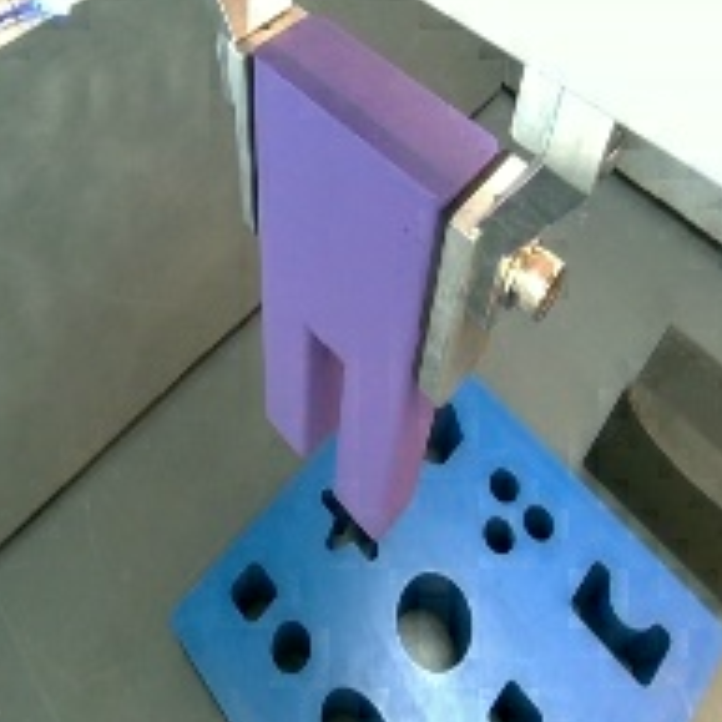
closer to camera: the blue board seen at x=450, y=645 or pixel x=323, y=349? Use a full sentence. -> The blue board seen at x=450, y=645 and pixel x=323, y=349 differ in depth, and the closer of them is pixel x=323, y=349.
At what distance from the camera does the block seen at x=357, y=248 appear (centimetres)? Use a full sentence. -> Measured from the camera, the block seen at x=357, y=248 is 13.2 cm away.
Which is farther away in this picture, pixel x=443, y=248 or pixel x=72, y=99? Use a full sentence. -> Of pixel x=443, y=248 and pixel x=72, y=99, the one with the larger depth is pixel x=72, y=99.
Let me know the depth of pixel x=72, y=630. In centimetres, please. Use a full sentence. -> From where the picture was taken, pixel x=72, y=630 is about 36.1 cm away.
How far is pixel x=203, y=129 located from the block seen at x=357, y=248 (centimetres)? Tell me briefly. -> Straight-line distance, pixel x=203, y=129 to the block seen at x=357, y=248: 35.3 cm.
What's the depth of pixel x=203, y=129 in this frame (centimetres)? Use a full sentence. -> The range from the camera to pixel x=203, y=129 is 44.4 cm.
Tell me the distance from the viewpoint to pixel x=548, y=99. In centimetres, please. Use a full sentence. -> The estimated depth of pixel x=548, y=99 from the camera is 9.3 cm.
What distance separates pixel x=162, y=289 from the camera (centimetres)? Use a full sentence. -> Relative to the camera, pixel x=162, y=289 sits at a depth of 43.5 cm.
